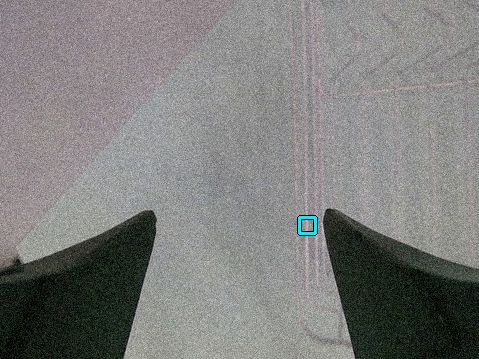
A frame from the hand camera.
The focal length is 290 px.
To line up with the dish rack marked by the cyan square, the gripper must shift right.
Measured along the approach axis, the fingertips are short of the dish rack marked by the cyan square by 0.08 metres.
